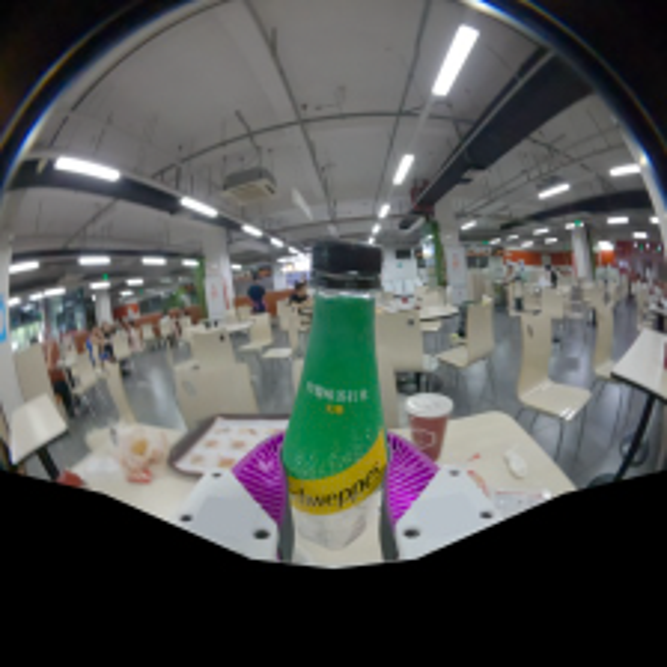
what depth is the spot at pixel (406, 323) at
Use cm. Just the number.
178
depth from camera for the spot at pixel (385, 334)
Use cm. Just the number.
184
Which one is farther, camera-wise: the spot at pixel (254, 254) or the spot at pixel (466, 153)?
spot at pixel (254, 254)
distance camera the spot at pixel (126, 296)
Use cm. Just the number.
592
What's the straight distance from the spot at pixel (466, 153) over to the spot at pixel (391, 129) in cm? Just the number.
118
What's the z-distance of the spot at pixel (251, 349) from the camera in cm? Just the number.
310
